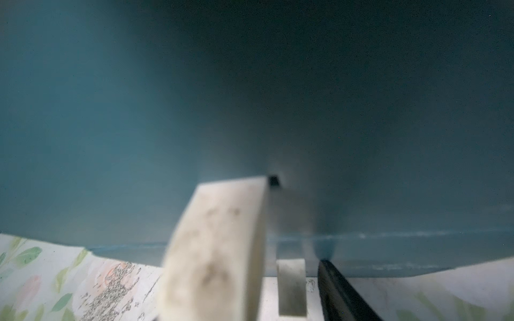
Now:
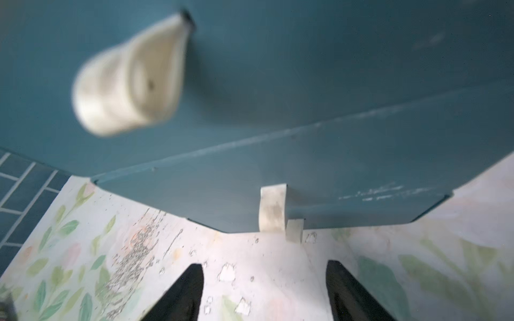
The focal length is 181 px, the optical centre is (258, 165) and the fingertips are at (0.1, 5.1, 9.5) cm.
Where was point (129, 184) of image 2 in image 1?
[131, 254]
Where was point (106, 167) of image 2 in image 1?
[108, 241]
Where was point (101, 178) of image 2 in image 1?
[99, 248]
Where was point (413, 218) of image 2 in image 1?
[411, 275]
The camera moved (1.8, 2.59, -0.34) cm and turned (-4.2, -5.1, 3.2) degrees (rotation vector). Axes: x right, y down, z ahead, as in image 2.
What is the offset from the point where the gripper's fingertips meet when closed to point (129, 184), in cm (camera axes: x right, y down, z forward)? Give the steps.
Match in image 1: (131, 254)
Lens distortion: small
Corrected for the turn = (131, 254) rotated by (4.2, 5.1, -3.2) degrees = (162, 240)
Disparity in y = 240 - 184 = 56 px
Pixels from centre = 240 - 165 = 75 px
Depth = (focal length · move down - pixels from centre · move ahead) / disparity = (181 · 2.59 - 75 · (-0.34)) / 56 = (468.79 - (-25.5)) / 56 = 494.29 / 56 = 8.8 cm
Right of the camera = (x - centre x) · depth / focal length = (129 - 258) · 8.8 / 181 = -6.3 cm
Down from the camera = (y - centre y) · depth / focal length = (184 - 165) · 8.8 / 181 = 0.9 cm
Offset = (right, down, depth) - fingertips = (-6.3, 0.9, 8.8) - (0.1, 5.1, 9.5) = (-6.4, -4.2, -0.7) cm
If I closed now, would that point be between the fingertips? no
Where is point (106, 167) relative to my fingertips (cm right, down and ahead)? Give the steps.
Match in image 1: (108, 241)
Lens distortion: small
Corrected for the turn = (108, 241) rotated by (4.2, 5.1, -3.2) degrees = (141, 229)
Disparity in y = 229 - 167 = 62 px
Pixels from centre = 229 - 165 = 64 px
Depth = (focal length · move down - pixels from centre · move ahead) / disparity = (181 · 2.59 - 64 · (-0.34)) / 62 = (468.79 - (-21.76)) / 62 = 490.55 / 62 = 7.9 cm
Right of the camera = (x - centre x) · depth / focal length = (106 - 258) · 7.9 / 181 = -6.6 cm
Down from the camera = (y - centre y) · depth / focal length = (167 - 165) · 7.9 / 181 = 0.1 cm
Offset = (right, down, depth) - fingertips = (-6.6, 0.1, 7.9) - (0.1, 5.1, 9.5) = (-6.7, -5.0, -1.6) cm
If I closed now, would that point be between the fingertips? no
